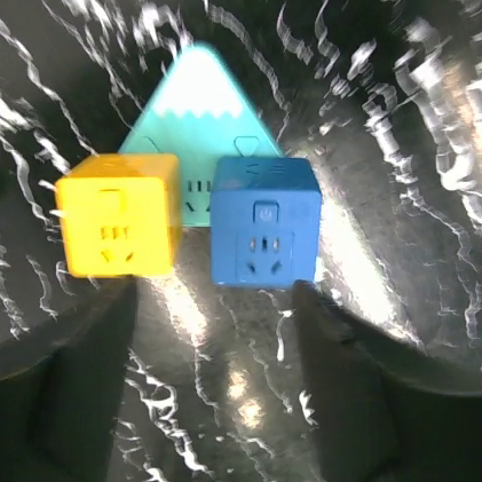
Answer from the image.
Question: If the arms must not cross, with one working from the image's left and the other from its right, which object goes to the left arm, the cube @ x=118, y=202 or the blue plug @ x=266, y=198?
Answer: the cube

Question: Turned a quarter turn counterclockwise, would the blue plug @ x=266, y=198 sit above the cube @ x=118, y=202 in the picture?
Answer: yes

